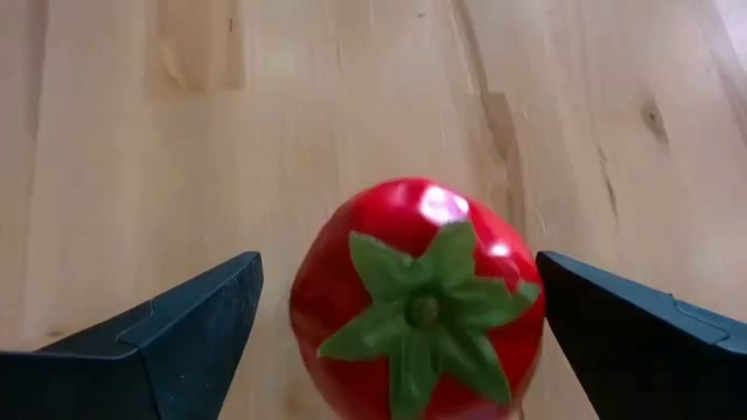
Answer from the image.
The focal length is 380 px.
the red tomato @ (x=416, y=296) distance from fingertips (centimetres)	3
